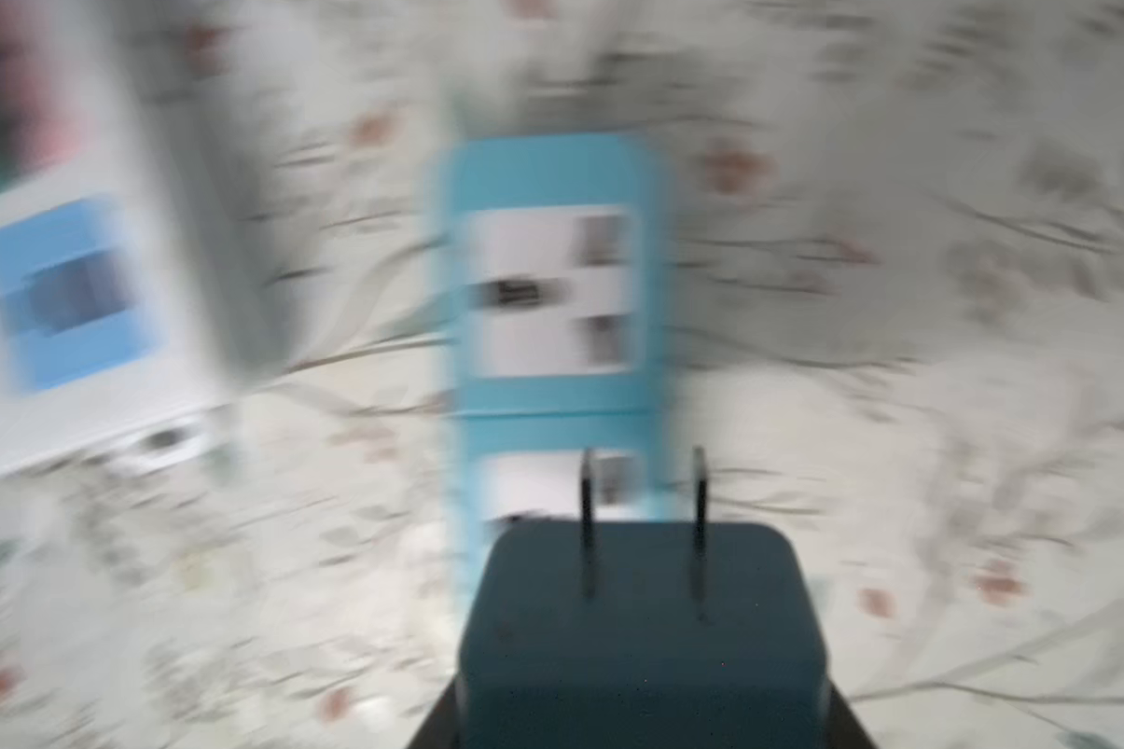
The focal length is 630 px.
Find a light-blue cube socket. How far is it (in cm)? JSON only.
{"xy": [643, 699], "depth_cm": 6.2}
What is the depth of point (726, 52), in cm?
15.7
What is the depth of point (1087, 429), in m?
0.166
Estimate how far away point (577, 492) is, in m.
0.142
